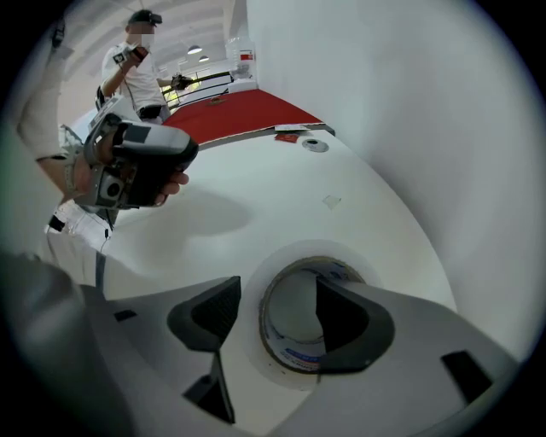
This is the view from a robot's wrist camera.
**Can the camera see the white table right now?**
Yep.

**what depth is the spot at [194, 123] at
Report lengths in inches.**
Around 19.0 in.

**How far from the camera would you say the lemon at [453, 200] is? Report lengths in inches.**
The camera can't see the lemon from here.

